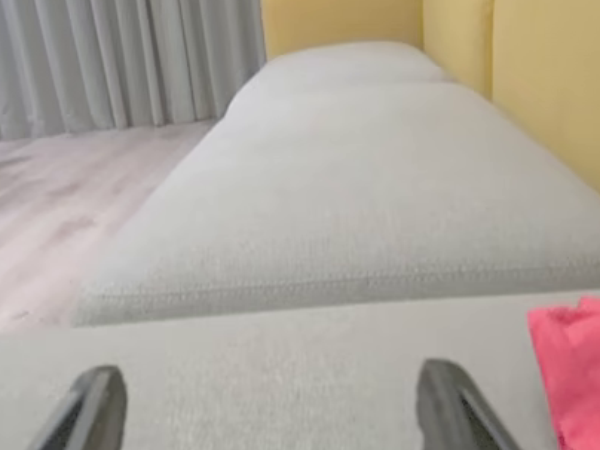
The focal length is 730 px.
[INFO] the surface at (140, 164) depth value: 9.5 feet
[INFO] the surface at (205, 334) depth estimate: 1.5 feet
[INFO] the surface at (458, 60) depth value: 6.1 feet
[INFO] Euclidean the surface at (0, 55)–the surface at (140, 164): 4.7 feet
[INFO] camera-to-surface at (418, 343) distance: 1.3 feet
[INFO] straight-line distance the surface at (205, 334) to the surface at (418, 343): 0.4 feet
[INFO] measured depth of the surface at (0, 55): 12.5 feet
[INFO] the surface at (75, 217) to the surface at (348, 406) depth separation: 6.2 feet
